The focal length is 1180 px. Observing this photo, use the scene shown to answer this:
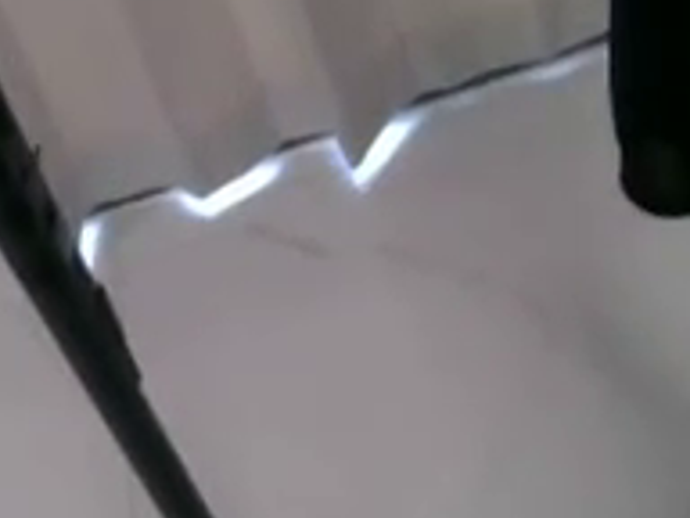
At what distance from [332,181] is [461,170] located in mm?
147

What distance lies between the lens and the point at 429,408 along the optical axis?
110.2 cm

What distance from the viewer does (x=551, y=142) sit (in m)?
1.311

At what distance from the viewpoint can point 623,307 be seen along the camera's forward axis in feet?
3.724

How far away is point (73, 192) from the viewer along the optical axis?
1.372 meters

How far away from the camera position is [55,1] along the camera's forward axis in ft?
3.947

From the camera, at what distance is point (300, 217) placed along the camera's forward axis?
1.317 metres

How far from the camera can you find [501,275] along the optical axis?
1196 millimetres

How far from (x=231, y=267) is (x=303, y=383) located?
19.3 cm

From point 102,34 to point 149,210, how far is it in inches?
9.15

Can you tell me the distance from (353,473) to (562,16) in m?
0.619

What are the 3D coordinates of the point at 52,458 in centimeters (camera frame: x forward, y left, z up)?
(114.3, 29.6, -20.1)

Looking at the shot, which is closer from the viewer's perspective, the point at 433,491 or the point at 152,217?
the point at 433,491

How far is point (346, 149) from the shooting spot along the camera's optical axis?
137.2cm

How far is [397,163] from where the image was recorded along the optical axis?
1.344 meters

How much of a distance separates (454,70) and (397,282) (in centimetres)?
31.1

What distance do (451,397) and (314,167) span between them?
377 millimetres

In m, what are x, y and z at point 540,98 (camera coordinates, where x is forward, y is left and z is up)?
(1.368, -0.216, 0.181)

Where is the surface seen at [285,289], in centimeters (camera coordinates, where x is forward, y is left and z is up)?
(124.9, 6.7, -3.3)
